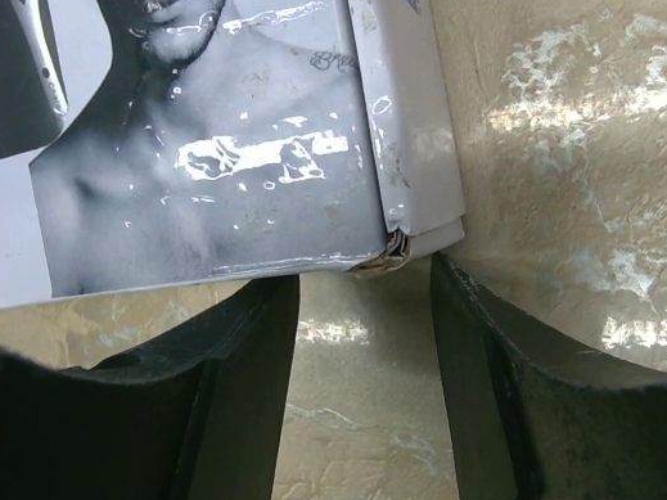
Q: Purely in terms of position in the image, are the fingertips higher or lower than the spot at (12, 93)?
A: Lower.
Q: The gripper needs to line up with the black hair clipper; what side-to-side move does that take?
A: Left 90 mm.
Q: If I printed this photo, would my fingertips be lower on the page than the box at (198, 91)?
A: Yes.
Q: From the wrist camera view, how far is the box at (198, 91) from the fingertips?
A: 69 mm.
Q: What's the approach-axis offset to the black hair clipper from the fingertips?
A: 20 mm.
